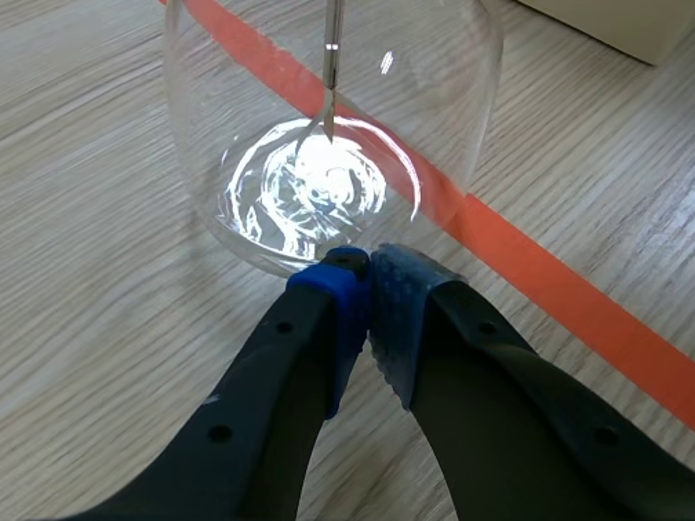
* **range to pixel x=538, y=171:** 0.208 metres
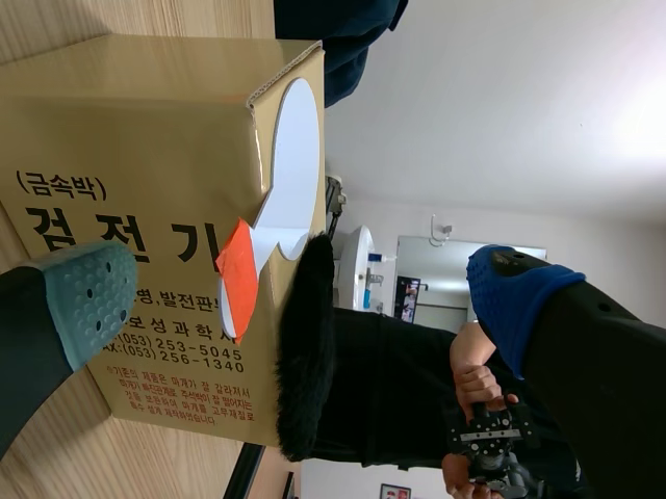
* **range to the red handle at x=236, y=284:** 0.103 metres
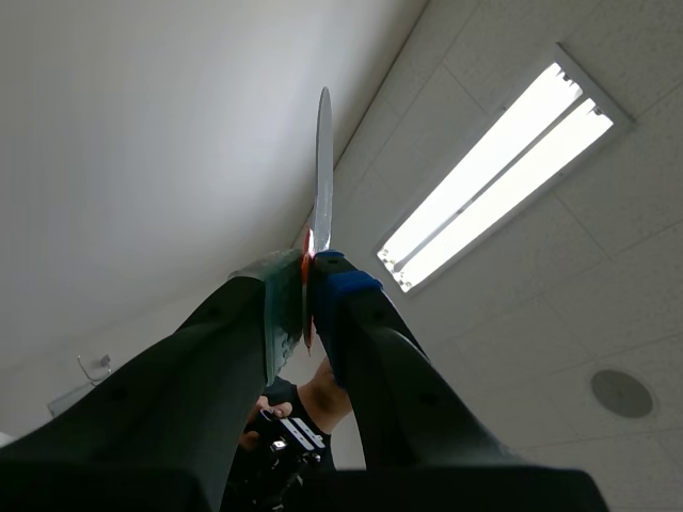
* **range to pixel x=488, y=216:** 1.454 metres
